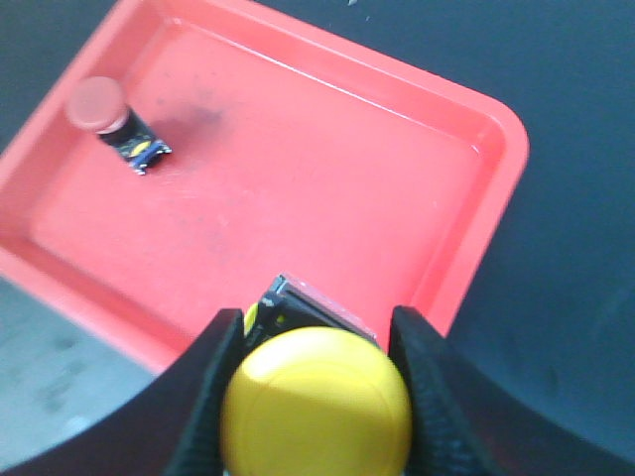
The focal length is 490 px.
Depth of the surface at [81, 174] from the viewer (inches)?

15.0 in

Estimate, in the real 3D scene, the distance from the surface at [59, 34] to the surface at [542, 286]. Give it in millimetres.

438 mm

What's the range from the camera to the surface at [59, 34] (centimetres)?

42.9 cm

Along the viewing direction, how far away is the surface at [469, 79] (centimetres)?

38.3 cm

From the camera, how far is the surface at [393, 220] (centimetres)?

35.3 cm

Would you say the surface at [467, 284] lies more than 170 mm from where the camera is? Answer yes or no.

yes

